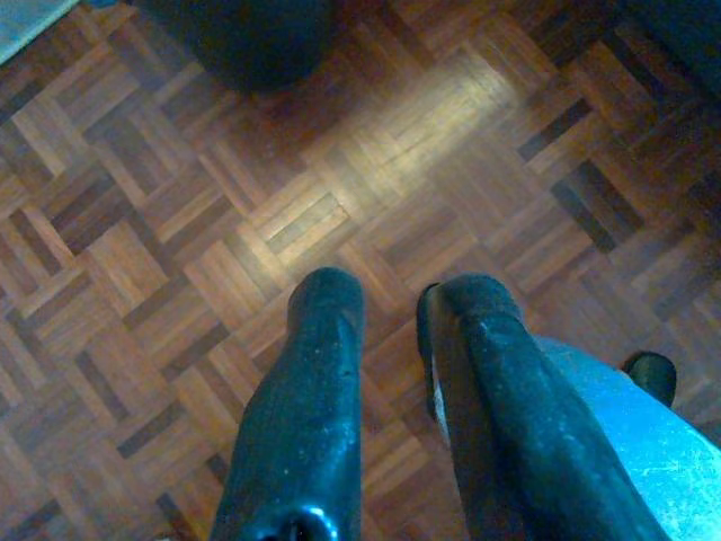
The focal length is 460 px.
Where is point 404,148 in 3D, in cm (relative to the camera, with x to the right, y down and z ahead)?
(6.3, -17.9, 65.1)

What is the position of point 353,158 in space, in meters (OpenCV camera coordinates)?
(-0.011, -0.165, 0.657)

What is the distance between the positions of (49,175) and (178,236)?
0.770 ft

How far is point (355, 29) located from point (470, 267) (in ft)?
1.28

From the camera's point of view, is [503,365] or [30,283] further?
[30,283]

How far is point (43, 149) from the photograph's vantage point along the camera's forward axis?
2.300 feet

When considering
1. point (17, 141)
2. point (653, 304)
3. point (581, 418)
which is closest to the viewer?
point (581, 418)

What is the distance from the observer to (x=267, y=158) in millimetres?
669

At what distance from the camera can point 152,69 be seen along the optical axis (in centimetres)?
69.1

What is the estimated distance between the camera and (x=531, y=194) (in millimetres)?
635

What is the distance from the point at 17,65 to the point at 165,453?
0.65 metres

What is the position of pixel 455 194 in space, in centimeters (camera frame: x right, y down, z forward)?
(13.5, -11.1, 64.3)

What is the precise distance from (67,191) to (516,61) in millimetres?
704

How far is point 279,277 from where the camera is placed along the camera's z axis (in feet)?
2.16

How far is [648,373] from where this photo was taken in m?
0.59

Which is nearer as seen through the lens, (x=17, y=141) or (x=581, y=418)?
(x=581, y=418)

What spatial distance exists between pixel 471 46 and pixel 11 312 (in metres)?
0.80

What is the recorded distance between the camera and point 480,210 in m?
0.64

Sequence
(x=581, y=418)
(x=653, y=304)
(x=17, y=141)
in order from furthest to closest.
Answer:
(x=17, y=141), (x=653, y=304), (x=581, y=418)

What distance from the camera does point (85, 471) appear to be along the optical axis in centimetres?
66.9

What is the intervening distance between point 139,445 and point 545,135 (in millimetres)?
742

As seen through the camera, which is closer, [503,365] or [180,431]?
[503,365]

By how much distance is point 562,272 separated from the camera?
2.061 feet
